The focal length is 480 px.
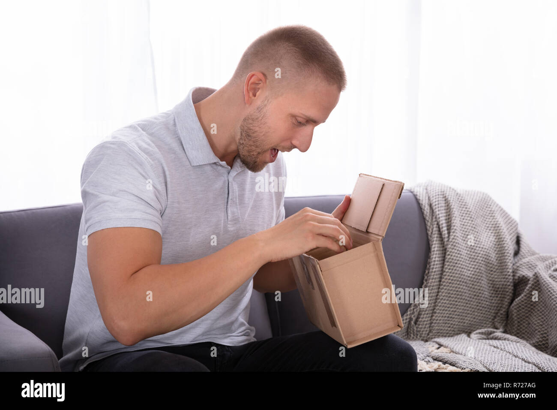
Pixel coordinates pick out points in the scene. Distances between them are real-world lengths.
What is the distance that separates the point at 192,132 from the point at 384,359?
0.66 meters

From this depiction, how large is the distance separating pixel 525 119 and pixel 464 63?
391 millimetres

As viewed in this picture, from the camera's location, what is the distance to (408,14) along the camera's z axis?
2.31 metres

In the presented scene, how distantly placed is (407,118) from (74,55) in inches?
59.0

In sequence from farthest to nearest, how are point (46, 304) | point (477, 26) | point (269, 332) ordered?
1. point (477, 26)
2. point (269, 332)
3. point (46, 304)

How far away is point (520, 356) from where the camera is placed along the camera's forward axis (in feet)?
4.87

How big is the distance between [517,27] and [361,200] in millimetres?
1678

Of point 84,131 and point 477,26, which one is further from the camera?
point 477,26

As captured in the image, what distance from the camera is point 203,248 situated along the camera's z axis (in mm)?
1118

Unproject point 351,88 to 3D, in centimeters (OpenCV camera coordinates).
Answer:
(34, -54, 223)

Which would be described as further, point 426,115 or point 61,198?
point 426,115

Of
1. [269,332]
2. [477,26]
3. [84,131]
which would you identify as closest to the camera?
[269,332]

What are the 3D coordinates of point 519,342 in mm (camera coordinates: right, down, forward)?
(810, 462, 1619)

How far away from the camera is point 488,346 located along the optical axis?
159cm

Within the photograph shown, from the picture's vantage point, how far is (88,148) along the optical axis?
6.31 ft

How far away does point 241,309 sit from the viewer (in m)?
1.23

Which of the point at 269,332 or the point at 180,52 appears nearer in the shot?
the point at 269,332

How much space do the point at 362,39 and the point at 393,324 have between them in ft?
5.16

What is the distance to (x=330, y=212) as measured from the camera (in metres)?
1.73

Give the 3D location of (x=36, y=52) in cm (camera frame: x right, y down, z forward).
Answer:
(-92, -58, 183)

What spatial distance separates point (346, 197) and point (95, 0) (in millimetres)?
1356

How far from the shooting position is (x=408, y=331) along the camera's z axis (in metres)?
1.72

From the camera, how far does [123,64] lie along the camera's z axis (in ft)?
6.31
